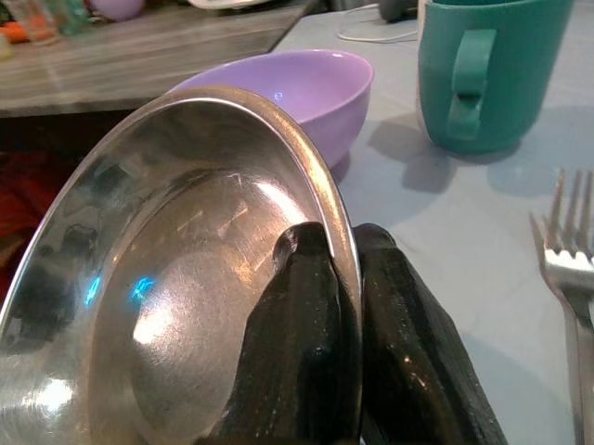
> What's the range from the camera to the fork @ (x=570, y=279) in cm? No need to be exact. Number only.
16
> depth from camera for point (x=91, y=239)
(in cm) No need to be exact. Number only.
16
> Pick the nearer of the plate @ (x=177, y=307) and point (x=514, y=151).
plate @ (x=177, y=307)
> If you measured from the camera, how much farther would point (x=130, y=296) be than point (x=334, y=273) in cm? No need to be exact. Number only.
9
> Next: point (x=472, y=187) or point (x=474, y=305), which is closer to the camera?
point (x=474, y=305)
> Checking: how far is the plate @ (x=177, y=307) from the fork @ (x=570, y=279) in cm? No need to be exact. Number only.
16
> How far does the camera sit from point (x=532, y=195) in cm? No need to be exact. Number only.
21
